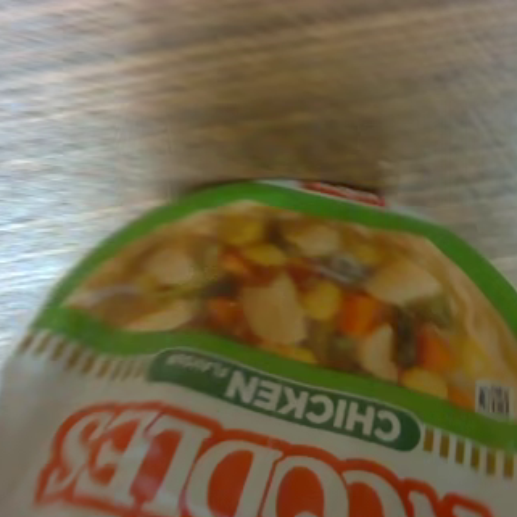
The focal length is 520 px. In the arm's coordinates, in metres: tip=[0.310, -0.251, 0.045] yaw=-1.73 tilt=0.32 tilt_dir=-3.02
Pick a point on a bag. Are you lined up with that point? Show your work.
Bag: pixel (282, 416)
Going straight down, the gripper lands at: (299, 277)
Offset right in the image ≈ -0.005 m
Offset up in the image ≈ 0.030 m, ignoring height (the point only appears below the landing spot because of the viewpoint)
Image right, in the arm's axes = (cos(yaw), sin(yaw)) = (cos(-1.73), sin(-1.73)) = (-0.159, -0.987)
Image up, in the arm's axes = (-sin(yaw), cos(yaw)) = (0.987, -0.159)
Move = offset right × image right + offset up × image up = -0.005 × (-0.159, -0.987) + 0.030 × (0.987, -0.159) = (0.030, 0.000) m
Target = tip + move = (0.310, -0.251) + (0.030, 0.000) = (0.340, -0.251) m
Distance to move = √(0.030² + 0.000²) = 0.030 m
Lined up (within 0.02 m)? 0.030 ≥ 0.02, so no
